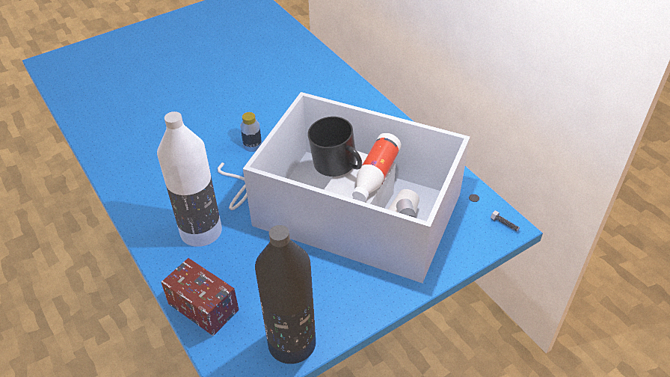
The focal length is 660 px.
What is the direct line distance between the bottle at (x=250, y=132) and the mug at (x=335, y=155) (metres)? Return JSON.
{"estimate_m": 0.29}

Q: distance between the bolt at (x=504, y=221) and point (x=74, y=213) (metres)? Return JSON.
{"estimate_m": 1.60}

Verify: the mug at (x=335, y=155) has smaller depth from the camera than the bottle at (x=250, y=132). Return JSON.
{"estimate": true}

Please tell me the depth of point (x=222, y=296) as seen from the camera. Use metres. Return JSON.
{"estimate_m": 1.19}

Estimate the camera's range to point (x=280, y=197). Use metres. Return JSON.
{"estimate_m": 1.29}

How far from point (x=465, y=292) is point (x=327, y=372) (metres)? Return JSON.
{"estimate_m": 0.51}

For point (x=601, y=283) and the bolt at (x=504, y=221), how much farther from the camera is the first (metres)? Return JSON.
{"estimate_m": 0.72}

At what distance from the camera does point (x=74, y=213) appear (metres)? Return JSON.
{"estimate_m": 2.35}

